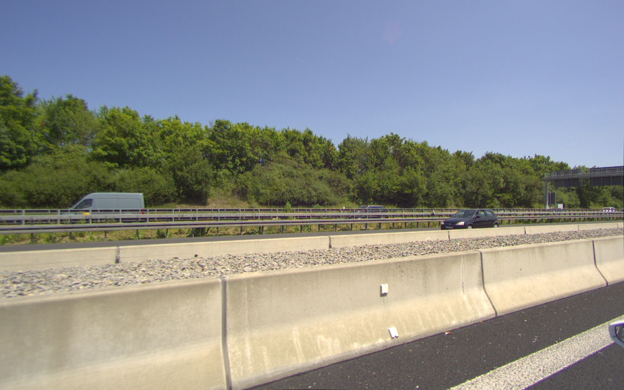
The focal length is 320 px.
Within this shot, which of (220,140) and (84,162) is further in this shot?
(220,140)

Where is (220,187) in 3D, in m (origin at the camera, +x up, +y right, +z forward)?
(1.24, -12.00, 41.04)

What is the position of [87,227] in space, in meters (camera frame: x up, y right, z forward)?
(-1.31, -10.35, 14.61)

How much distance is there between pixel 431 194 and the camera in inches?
2255

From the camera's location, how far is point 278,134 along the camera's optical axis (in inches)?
2005

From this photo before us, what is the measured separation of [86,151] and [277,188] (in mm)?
21795

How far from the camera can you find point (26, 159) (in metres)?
31.4

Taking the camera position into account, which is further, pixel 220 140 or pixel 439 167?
pixel 439 167

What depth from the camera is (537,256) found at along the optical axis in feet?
16.9

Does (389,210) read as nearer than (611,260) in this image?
No

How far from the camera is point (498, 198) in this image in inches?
2728

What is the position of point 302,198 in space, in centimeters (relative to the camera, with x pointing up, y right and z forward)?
(-19, -172, 4456)

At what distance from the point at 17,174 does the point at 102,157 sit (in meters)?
7.11

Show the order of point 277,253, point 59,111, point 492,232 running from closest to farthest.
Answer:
point 277,253 < point 492,232 < point 59,111

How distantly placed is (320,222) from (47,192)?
2628 cm

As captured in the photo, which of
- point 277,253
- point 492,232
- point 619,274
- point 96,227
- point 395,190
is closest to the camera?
point 277,253

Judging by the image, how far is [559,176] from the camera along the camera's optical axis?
6955 cm

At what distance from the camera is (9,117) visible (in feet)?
104

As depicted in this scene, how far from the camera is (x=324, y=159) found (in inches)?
2144

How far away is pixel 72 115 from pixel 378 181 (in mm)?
41248

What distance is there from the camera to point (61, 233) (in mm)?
15965

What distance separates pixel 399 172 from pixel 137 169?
139ft

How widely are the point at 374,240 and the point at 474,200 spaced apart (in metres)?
64.4
